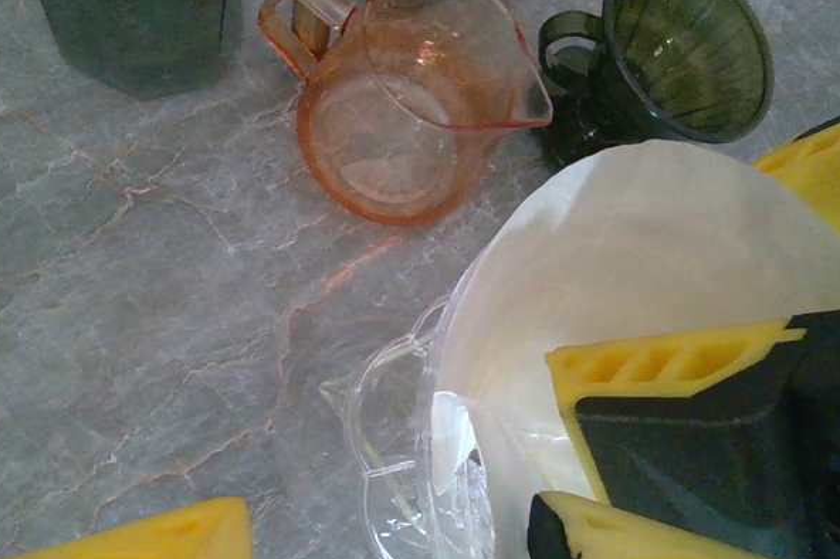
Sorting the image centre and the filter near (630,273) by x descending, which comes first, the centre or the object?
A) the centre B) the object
B) the object
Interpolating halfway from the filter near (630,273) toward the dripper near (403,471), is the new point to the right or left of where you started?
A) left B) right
A) left
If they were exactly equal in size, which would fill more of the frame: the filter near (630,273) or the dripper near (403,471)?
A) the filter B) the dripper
A) the filter
